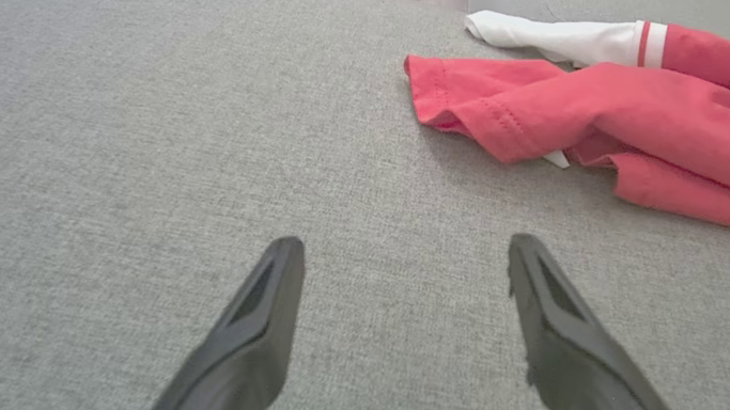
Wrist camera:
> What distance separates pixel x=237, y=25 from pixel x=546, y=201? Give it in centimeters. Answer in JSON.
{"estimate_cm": 19.9}
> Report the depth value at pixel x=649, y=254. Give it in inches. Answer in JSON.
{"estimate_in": 7.8}
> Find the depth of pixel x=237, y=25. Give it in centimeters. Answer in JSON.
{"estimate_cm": 30.2}
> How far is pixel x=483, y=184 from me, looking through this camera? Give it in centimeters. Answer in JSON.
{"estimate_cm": 21.7}
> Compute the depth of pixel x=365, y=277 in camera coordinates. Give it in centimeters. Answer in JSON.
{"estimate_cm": 17.4}
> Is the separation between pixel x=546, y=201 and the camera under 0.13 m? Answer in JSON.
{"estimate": false}
